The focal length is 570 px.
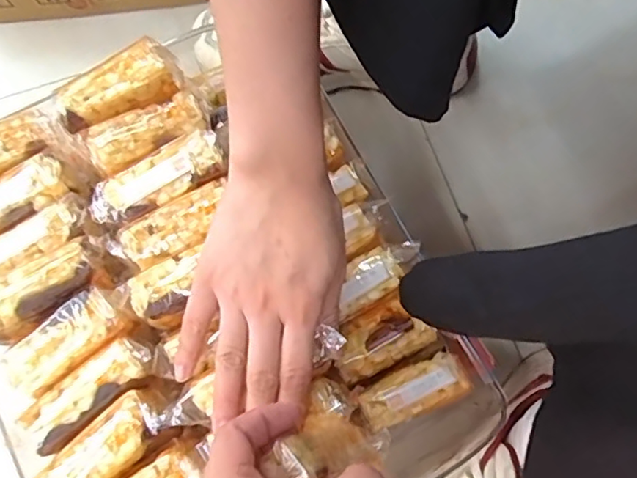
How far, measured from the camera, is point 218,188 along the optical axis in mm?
371

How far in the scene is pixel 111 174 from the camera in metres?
0.375

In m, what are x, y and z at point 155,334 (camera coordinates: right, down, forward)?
(-0.104, 0.061, 0.368)

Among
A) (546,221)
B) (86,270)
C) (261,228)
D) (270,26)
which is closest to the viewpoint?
(270,26)

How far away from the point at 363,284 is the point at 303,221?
10.2 centimetres

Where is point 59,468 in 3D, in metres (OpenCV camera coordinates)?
(-0.146, 0.130, 0.330)

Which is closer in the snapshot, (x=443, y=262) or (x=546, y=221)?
(x=443, y=262)

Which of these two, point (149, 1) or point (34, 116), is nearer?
point (34, 116)

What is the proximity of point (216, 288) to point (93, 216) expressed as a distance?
107 mm

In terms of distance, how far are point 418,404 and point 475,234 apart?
191 mm

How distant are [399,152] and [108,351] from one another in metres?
0.309

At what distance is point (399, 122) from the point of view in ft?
1.772

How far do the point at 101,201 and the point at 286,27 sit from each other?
6.69 inches

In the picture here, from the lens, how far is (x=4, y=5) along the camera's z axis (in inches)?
21.82

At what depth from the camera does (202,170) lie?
0.370 metres

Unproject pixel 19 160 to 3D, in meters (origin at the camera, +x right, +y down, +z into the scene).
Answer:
(-0.194, -0.051, 0.380)

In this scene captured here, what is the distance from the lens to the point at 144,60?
37.8 centimetres

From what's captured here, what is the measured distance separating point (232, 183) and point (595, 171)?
0.366m

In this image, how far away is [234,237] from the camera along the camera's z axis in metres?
0.321

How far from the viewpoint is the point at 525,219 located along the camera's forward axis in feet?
1.694

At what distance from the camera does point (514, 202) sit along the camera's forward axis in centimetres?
52.2

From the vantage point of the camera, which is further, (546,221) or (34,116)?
(546,221)

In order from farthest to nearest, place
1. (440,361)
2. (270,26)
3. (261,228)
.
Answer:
(440,361)
(261,228)
(270,26)
